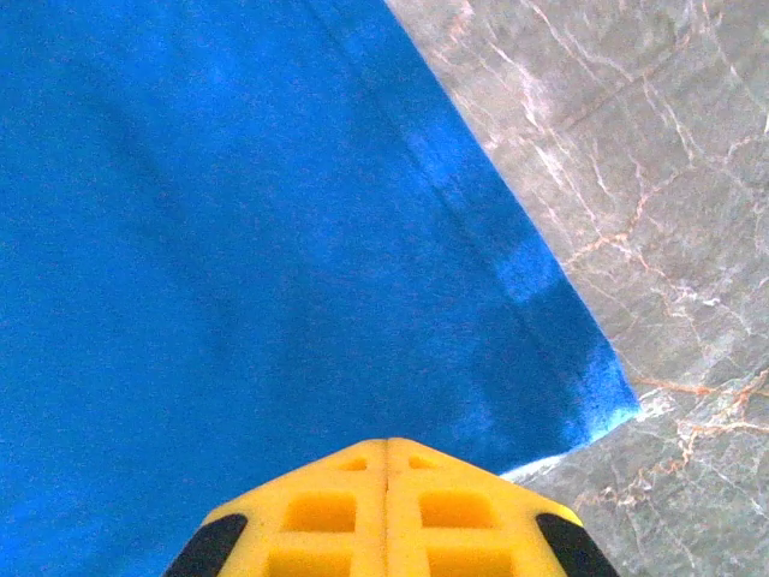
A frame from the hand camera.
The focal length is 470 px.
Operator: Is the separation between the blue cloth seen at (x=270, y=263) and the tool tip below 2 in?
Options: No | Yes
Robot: No
